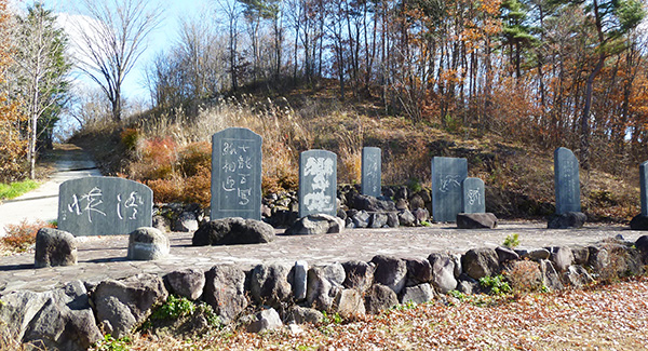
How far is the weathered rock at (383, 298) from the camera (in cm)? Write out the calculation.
Edges: (364, 299), (398, 299)
Physical size ≈ 31.5 cm
Size in the image = 398 - 364 = 34 px
Focal length ≈ 390 px
Distance = focal length × physical size / size in the image = 390 × 31.5 / 34 = 361.3 cm
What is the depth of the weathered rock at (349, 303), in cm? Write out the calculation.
Edges: (333, 305), (364, 305)
Physical size ≈ 27.7 cm
Size in the image = 364 - 333 = 31 px
Distance = focal length × physical size / size in the image = 390 × 27.7 / 31 = 348.5 cm
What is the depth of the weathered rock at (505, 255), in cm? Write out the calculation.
Edges: (494, 248), (520, 258)
Physical size ≈ 30.6 cm
Size in the image = √((520 - 494)² + (258 - 248)²) = 28 px
Distance = focal length × physical size / size in the image = 390 × 30.6 / 28 = 426.2 cm
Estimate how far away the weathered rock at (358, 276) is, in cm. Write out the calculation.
Edges: (344, 270), (374, 270)
Physical size ≈ 28.5 cm
Size in the image = 374 - 344 = 30 px
Distance = focal length × physical size / size in the image = 390 × 28.5 / 30 = 370.5 cm
